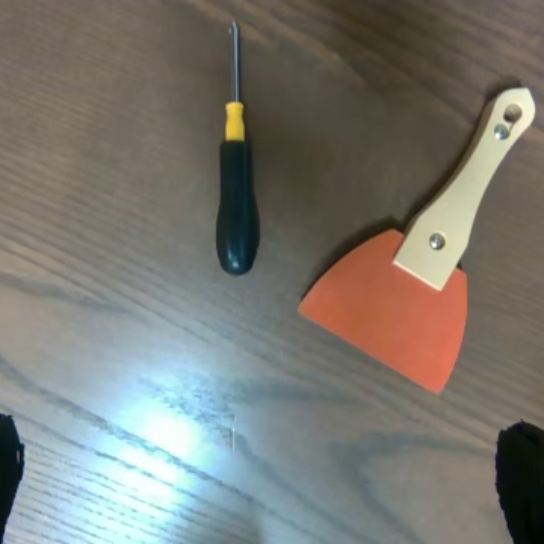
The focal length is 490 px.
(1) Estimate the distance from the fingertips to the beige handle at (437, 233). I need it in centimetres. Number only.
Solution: 22.3
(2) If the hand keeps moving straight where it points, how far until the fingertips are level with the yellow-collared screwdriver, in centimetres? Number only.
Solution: 18.9
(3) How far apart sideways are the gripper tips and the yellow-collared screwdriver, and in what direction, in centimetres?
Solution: left: 1.4
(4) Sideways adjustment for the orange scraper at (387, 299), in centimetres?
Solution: right: 7.3
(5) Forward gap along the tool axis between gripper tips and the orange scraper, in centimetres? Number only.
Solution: 17.9
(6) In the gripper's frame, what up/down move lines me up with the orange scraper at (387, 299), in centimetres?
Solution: down: 6.7
